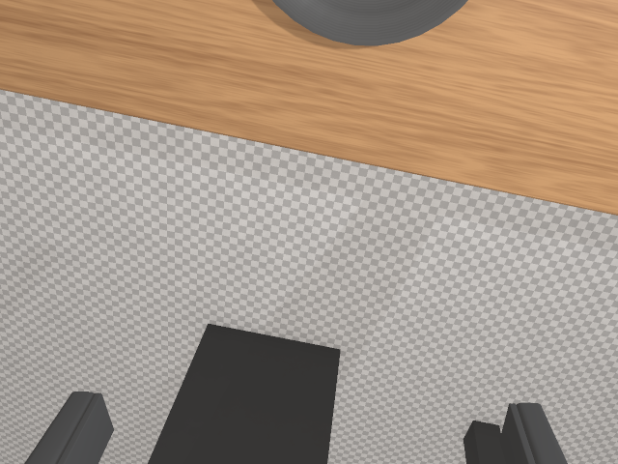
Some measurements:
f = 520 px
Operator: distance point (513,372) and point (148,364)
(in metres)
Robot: Approximately 1.29 m.
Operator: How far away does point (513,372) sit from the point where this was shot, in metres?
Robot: It's 1.69 m away.
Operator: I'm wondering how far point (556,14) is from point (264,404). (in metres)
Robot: About 1.41 m.
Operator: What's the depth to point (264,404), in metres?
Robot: I'd say 1.52 m.
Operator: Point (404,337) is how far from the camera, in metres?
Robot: 1.67 m or so.
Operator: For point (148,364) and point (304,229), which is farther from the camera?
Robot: That would be point (148,364).
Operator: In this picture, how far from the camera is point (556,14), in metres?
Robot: I'd estimate 0.29 m.
